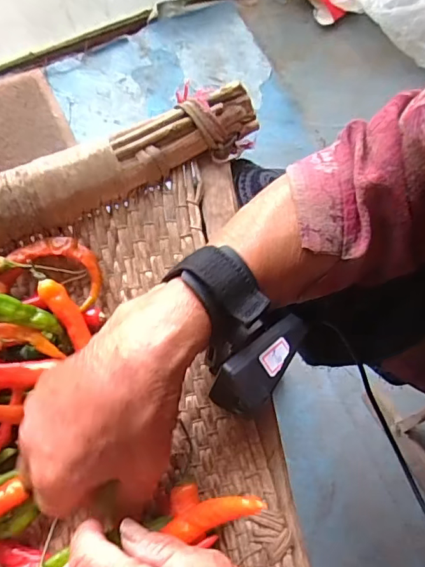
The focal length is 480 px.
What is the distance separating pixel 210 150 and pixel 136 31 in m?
0.954

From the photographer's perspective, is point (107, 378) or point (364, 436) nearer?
point (107, 378)

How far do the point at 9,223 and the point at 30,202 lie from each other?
0.063ft

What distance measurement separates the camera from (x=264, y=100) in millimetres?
994

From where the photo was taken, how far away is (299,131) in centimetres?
95.5

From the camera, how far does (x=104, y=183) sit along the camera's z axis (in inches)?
12.85

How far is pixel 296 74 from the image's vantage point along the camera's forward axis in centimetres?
101.8

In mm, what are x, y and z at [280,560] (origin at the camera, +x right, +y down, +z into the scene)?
(40, 163, 257)

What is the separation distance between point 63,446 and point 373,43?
1.060 m

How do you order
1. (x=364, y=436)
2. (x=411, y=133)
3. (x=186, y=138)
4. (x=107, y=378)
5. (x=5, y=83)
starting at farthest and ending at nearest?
(x=5, y=83) → (x=364, y=436) → (x=186, y=138) → (x=411, y=133) → (x=107, y=378)

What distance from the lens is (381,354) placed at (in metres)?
0.420

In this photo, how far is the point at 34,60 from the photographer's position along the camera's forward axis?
1.151 m

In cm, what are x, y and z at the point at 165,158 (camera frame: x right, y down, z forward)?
(-3.0, -7.9, 33.2)

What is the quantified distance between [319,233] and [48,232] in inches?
7.12

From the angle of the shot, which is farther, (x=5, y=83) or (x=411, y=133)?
(x=5, y=83)

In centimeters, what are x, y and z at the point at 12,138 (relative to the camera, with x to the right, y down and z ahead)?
(-40.1, -28.2, 104.1)

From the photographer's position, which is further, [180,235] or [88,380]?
[180,235]

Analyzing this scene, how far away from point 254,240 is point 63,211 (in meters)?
0.135

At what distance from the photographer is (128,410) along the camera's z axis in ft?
0.750

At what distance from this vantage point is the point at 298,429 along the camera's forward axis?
72.9cm

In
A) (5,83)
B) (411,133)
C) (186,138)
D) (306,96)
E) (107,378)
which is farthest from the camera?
(5,83)

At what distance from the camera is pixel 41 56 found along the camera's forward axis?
45.18 inches

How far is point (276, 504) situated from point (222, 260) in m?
0.149
